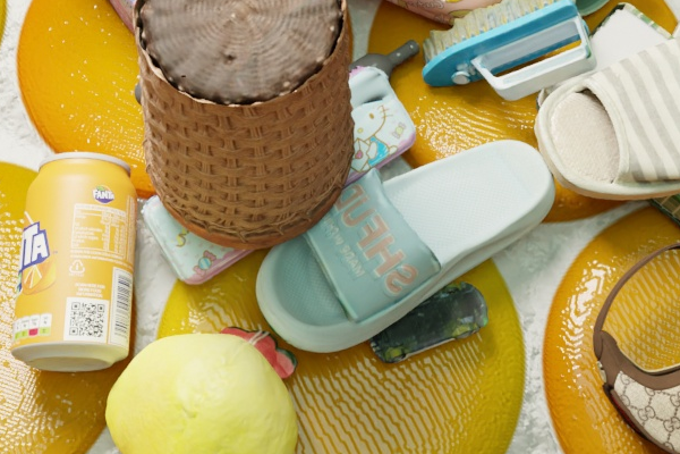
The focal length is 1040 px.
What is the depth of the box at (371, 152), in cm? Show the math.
Edge pixels: (162, 249), (399, 100)
Real span across the line of sight ~ 21.1 cm
Apparent span = sqrt((399 - 162)**2 + (249 - 100)**2) = 280 px
Depth = focal length * real span / apparent span = 1040 * 21.1 / 280 = 78.4 cm
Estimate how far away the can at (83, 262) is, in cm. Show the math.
Edge pixels: (80, 153), (69, 372)
Real span across the line of sight ~ 15.6 cm
Apparent span = sqrt((80 - 69)**2 + (372 - 153)**2) = 219 px
Depth = focal length * real span / apparent span = 1040 * 15.6 / 219 = 74.1 cm
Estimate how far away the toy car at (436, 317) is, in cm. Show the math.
Edge pixels: (380, 360), (482, 294)
Real span across the line of sight ~ 8.9 cm
Apparent span = sqrt((482 - 380)**2 + (360 - 294)**2) = 121 px
Depth = focal length * real span / apparent span = 1040 * 8.9 / 121 = 76.5 cm
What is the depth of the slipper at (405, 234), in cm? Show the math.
Edge pixels: (269, 326), (536, 149)
Real span across the line of sight ~ 23.3 cm
Apparent span = sqrt((536 - 269)**2 + (326 - 149)**2) = 320 px
Depth = focal length * real span / apparent span = 1040 * 23.3 / 320 = 75.7 cm
